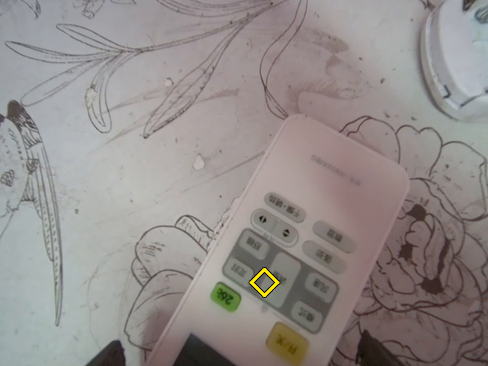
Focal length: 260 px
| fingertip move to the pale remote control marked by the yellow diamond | 0.9 centimeters right / 2.3 centimeters up / 1.0 centimeters forward |
